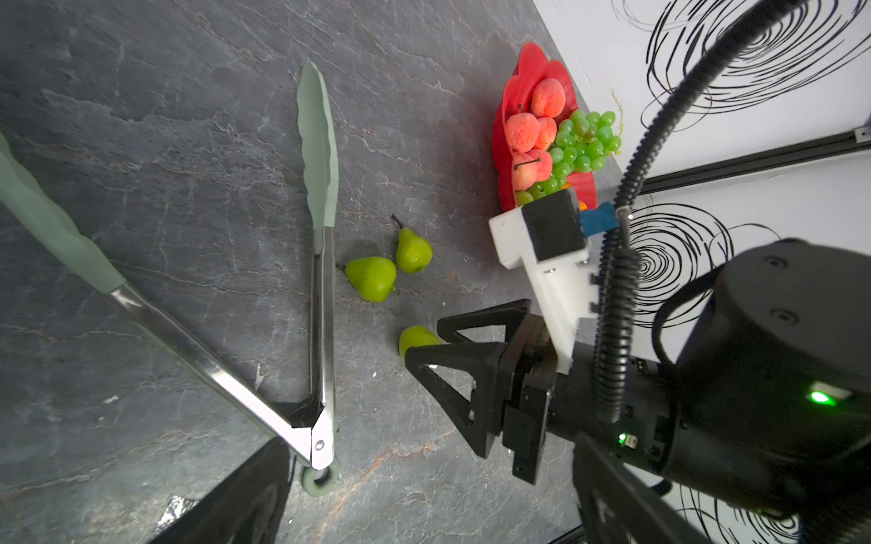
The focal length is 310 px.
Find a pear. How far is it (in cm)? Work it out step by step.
Pixel: (370, 273)
Edge pixels: (348, 279), (395, 279)
Span in pixels = 395 - 348 = 47 px
True span ~ 3.2 cm
Depth = focal length * true span / span in pixels = 310 * 3.2 / 47 = 21.1 cm
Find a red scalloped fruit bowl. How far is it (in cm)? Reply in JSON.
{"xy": [536, 69], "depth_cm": 36.6}
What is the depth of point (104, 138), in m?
0.14
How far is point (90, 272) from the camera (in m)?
0.12
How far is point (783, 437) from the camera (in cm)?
11.0
